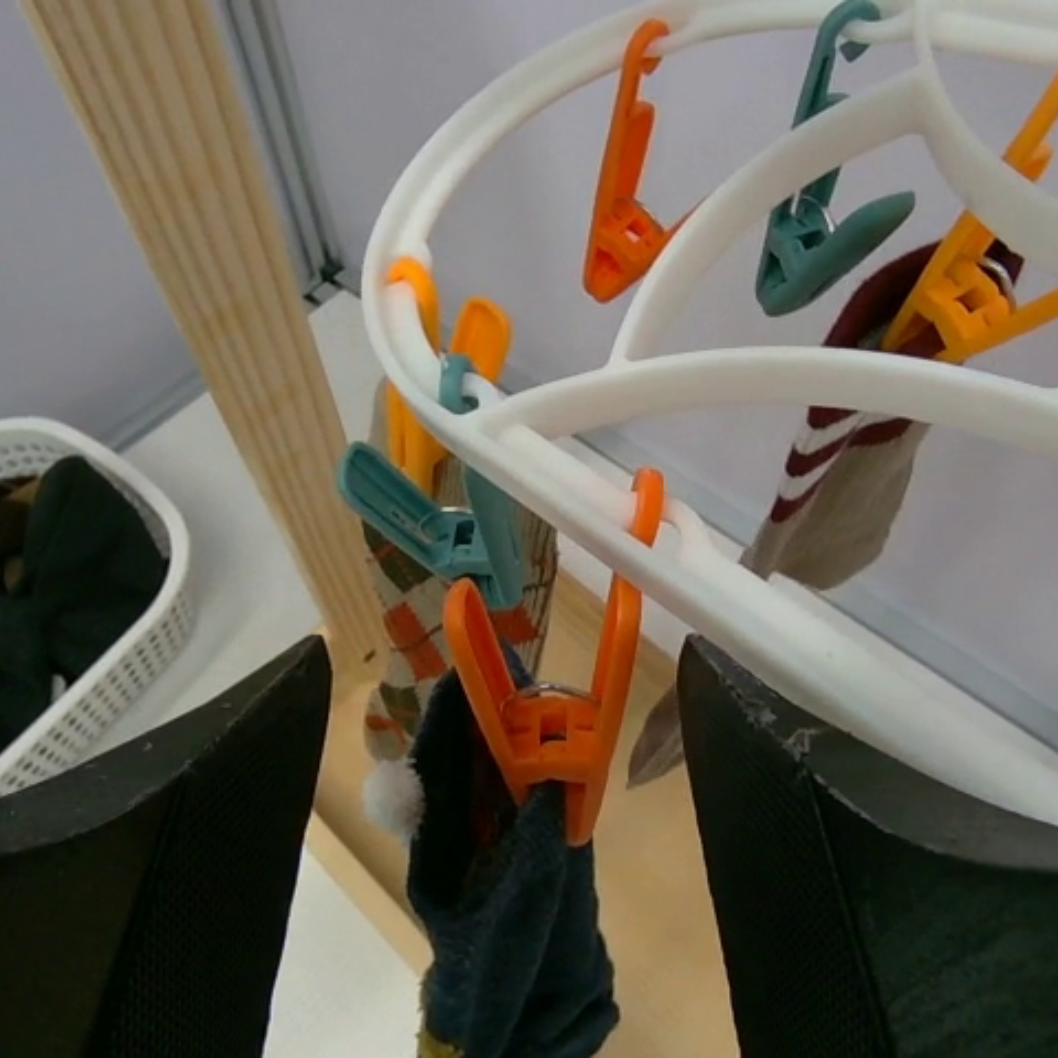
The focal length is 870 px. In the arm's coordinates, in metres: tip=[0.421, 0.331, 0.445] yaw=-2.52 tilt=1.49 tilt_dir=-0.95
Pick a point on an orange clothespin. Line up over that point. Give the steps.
Orange clothespin: at (549, 732)
Spot straight below the gripper: (500, 653)
Error right in the picture ≈ 0.009 m
Error up in the picture ≈ -0.010 m
Picture right, in the arm's axes = (cos(yaw), sin(yaw)) = (cos(-2.52), sin(-2.52)) = (-0.813, -0.582)
Picture up, in the arm's axes = (-sin(yaw), cos(yaw)) = (0.582, -0.813)
Move = error right × picture right + error up × picture up = 0.009 × (-0.813, -0.582) + (-0.010) × (0.582, -0.813) = (-0.013, 0.003) m
New position = tip + move = (0.421, 0.331) + (-0.013, 0.003) = (0.408, 0.334) m
Length of the move = √((-0.013)² + 0.003²) = 0.013 m
Lined up before moving (within 0.02 m)? 0.013 < 0.02, so yes
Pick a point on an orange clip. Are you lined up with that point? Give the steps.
Orange clip: at (627, 236)
Spot straight below the gripper: (500, 653)
Error right in the picture ≈ 0.030 m
Error up in the picture ≈ 0.116 m
Picture right, in the arm's axes = (cos(yaw), sin(yaw)) = (cos(-2.52), sin(-2.52)) = (-0.813, -0.582)
Picture up, in the arm's axes = (-sin(yaw), cos(yaw)) = (0.582, -0.813)
Move = error right × picture right + error up × picture up = 0.030 × (-0.813, -0.582) + 0.116 × (0.582, -0.813) = (0.043, -0.112) m
New position = tip + move = (0.421, 0.331) + (0.043, -0.112) = (0.464, 0.219) m
Length of the move = √(0.043² + (-0.112)²) = 0.120 m
Lined up (within 0.02 m)? 0.120 ≥ 0.02, so no
